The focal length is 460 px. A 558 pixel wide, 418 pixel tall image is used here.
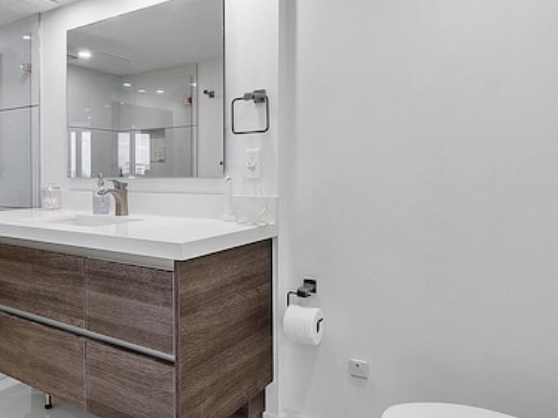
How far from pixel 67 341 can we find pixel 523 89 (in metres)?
1.81

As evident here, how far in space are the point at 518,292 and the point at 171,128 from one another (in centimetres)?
156

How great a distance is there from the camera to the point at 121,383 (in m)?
1.58

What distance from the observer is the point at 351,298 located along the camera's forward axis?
6.16 feet

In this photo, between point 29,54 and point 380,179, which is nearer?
point 380,179

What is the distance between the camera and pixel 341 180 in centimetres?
186

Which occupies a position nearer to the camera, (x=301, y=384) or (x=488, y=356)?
(x=488, y=356)

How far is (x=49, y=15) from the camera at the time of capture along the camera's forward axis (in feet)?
8.59

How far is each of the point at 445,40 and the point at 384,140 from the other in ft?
1.32

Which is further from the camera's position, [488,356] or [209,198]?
[209,198]

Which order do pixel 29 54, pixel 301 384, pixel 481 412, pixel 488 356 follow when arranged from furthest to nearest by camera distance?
pixel 29 54 > pixel 301 384 > pixel 488 356 > pixel 481 412

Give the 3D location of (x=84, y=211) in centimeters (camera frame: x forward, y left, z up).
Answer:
(250, 108, -1)

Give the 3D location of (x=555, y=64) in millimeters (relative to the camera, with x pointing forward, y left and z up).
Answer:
(1494, -862, 456)

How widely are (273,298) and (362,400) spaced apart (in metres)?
0.52

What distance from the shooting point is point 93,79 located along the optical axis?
2.42m

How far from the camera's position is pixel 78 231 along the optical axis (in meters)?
1.62

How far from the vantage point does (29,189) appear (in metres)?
2.72

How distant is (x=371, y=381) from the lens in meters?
1.86

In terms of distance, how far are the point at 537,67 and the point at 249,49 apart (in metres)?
1.06

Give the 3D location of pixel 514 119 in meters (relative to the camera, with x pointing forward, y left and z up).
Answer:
(1.56, -0.76, 0.30)

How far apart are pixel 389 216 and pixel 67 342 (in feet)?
4.23

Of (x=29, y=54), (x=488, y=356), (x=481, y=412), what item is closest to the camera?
(x=481, y=412)

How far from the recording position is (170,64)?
214cm
